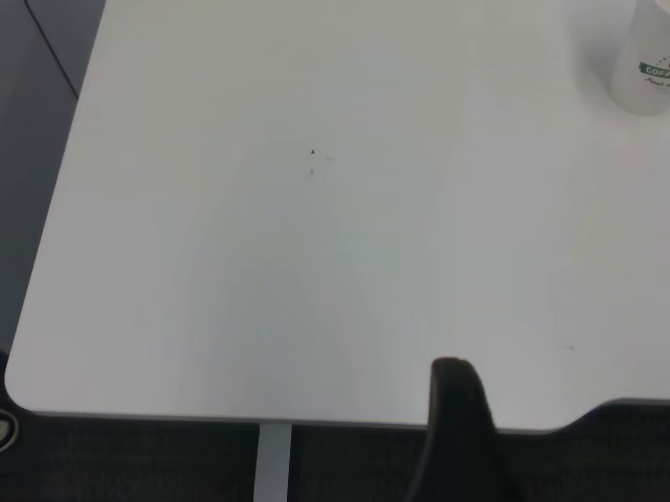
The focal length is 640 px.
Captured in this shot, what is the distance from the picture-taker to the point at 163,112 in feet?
1.999

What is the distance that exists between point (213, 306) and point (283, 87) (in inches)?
9.20

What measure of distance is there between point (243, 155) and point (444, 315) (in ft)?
0.767

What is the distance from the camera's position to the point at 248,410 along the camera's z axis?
484 millimetres

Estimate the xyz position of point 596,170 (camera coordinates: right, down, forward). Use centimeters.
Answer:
(22.7, -7.8, 57.7)

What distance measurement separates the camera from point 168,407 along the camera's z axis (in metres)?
0.486

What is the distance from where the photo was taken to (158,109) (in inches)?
24.07

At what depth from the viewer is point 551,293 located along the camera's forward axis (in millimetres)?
525

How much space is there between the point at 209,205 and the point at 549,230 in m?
0.294

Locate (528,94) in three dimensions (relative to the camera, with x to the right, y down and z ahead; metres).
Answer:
(0.177, -0.157, 0.615)

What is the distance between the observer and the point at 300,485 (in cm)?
127.5

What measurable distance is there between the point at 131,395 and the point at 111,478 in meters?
0.932

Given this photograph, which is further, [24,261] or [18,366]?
[24,261]

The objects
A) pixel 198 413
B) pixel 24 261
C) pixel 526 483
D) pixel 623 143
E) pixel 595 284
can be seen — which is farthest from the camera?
pixel 526 483

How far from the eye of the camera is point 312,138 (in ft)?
1.952

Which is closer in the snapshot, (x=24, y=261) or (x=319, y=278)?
(x=319, y=278)

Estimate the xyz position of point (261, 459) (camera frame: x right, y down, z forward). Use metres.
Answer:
(-0.163, 0.405, 1.295)

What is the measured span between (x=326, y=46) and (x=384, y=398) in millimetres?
360

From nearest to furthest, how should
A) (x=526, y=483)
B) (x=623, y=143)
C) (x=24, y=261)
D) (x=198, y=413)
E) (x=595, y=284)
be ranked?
(x=198, y=413)
(x=595, y=284)
(x=623, y=143)
(x=24, y=261)
(x=526, y=483)

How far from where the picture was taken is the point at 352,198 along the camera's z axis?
56.7cm

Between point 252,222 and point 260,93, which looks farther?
point 260,93

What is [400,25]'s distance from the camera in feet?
2.153

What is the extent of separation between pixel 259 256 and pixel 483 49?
311mm
